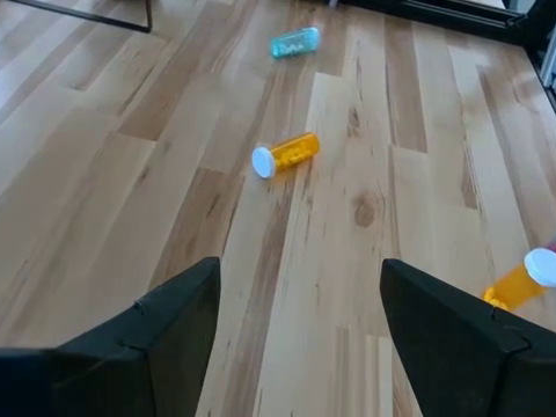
**Suppose each object is pasted where the other one was. Is the white cap near column 547, row 268 now to the right or left of the orange bottle near column 272, row 160?**
Left

**To come at the white cap near column 547, row 268 from its side facing away from the gripper, should you approach it from its left or right, in the camera's view?**
Right

